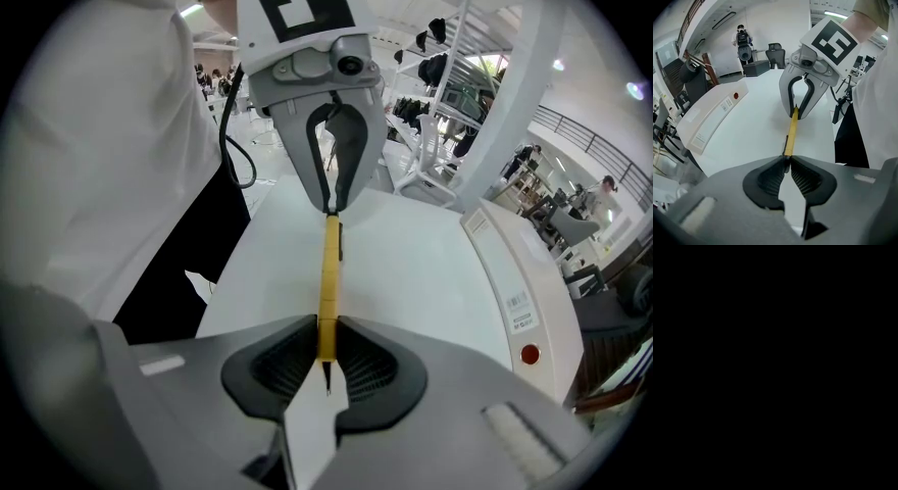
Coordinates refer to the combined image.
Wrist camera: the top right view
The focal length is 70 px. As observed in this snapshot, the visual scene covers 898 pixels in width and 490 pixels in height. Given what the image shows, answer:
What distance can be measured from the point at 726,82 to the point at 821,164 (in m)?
3.442

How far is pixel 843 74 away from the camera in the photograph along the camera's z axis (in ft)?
0.246

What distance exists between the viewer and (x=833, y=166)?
5.3 cm

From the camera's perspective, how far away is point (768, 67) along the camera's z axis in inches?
22.02

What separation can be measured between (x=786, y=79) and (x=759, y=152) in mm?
167

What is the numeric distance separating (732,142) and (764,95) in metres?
0.220

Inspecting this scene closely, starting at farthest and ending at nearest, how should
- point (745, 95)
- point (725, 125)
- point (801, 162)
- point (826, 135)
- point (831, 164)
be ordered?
point (745, 95), point (725, 125), point (826, 135), point (801, 162), point (831, 164)

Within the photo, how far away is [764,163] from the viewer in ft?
0.266

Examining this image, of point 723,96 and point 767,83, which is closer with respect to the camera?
point 723,96

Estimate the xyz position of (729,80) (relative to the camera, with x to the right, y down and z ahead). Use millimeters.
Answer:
(-1855, -1587, 2395)

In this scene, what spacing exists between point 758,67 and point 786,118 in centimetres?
50.6

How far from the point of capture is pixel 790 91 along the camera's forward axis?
141mm

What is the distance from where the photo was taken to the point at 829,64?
78 mm

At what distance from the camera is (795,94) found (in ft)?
0.904

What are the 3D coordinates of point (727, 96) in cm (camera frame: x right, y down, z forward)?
(-17.5, -9.1, 23.5)

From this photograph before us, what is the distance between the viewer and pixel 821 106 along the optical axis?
0.211 metres

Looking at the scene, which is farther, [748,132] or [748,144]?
[748,132]

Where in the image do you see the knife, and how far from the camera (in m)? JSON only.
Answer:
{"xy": [793, 132], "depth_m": 0.138}
